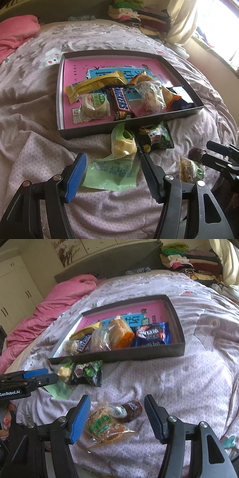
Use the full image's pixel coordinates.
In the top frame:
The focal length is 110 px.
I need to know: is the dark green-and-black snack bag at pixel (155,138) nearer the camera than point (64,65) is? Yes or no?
Yes
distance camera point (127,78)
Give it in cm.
Estimated at 24.8cm.
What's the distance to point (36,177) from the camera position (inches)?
3.7in or so.
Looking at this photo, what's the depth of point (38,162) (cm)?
It's 10.7cm away.
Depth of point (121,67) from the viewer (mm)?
It's about 272mm away.
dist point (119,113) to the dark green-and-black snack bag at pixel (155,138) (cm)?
It comes to 6.3cm.
